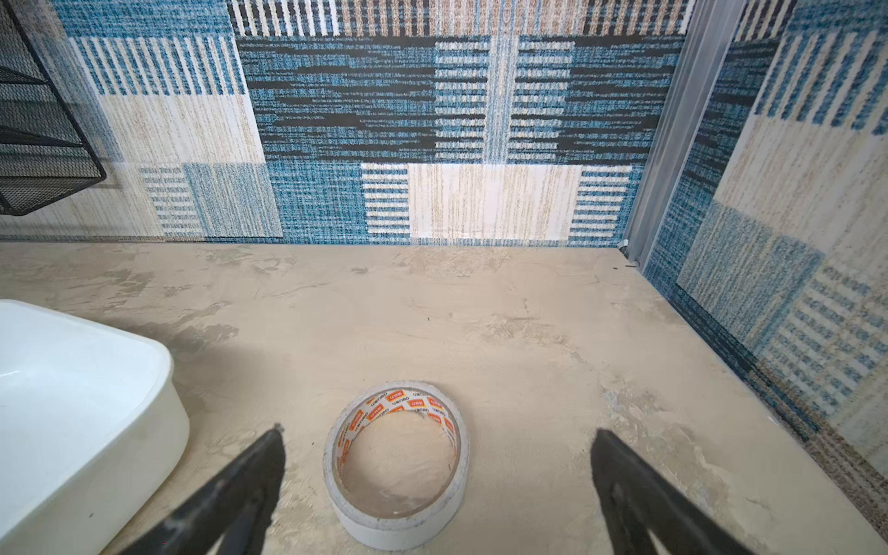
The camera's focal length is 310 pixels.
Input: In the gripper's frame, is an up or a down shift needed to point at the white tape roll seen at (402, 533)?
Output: down
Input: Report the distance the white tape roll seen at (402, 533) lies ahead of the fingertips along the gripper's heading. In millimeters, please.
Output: 31 millimeters
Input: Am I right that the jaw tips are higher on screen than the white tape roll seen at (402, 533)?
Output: yes
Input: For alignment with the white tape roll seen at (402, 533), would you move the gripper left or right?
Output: left
